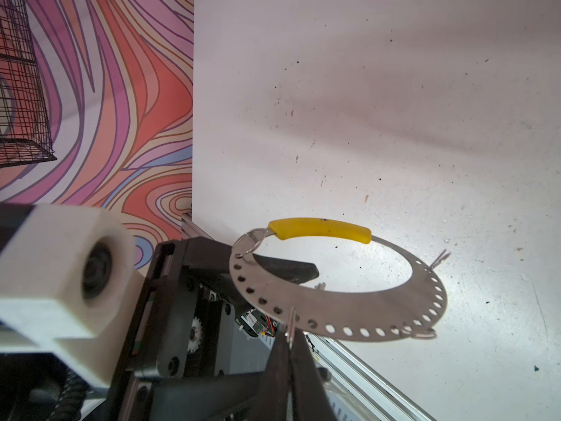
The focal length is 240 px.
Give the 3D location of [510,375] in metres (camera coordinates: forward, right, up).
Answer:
(0.226, 0.227, -0.152)

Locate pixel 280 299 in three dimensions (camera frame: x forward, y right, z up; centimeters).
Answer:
(11.2, 0.0, -3.9)

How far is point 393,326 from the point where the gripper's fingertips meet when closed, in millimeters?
51

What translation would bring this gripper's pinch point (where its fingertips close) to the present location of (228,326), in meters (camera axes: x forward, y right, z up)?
(0.078, -0.039, -0.028)

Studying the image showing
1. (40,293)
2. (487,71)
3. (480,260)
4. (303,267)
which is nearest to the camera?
(40,293)

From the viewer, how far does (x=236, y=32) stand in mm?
414

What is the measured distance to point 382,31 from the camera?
257 mm

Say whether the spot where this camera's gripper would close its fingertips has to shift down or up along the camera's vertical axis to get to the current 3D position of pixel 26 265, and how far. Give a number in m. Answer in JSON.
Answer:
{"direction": "up", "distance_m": 0.037}

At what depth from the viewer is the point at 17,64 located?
376 mm

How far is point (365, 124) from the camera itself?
28.6cm

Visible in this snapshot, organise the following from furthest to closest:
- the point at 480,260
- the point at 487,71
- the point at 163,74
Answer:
the point at 163,74 > the point at 480,260 > the point at 487,71

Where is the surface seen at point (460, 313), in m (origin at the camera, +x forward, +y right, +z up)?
(0.247, 0.194, -0.103)

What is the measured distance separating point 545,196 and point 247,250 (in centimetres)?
25.1

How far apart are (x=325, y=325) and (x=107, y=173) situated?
598 mm

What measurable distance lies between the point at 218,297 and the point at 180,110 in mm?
541

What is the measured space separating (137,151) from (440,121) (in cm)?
58.9

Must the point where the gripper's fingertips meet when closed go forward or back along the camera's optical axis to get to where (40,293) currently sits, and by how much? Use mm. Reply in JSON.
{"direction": "back", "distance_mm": 31}

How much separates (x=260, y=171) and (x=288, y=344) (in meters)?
0.37

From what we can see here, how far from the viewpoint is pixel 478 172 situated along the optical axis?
0.720ft

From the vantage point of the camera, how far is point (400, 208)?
0.893 feet

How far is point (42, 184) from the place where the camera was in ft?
1.52

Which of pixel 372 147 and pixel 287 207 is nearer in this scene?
pixel 372 147

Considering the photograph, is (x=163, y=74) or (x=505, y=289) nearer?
(x=505, y=289)

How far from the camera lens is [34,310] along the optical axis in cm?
6.4

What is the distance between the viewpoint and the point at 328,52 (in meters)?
0.30

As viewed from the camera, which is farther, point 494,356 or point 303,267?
point 494,356

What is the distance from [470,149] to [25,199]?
69.7 centimetres
